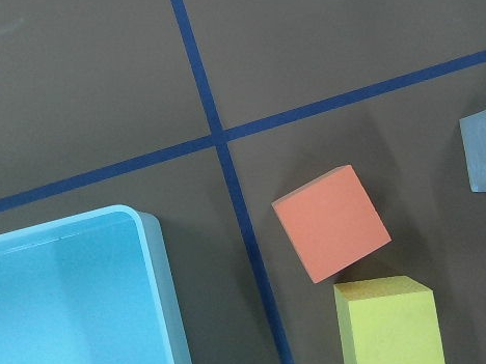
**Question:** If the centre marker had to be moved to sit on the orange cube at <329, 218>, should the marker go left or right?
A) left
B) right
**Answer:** B) right

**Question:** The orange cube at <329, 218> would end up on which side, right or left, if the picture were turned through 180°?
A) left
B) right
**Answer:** A) left

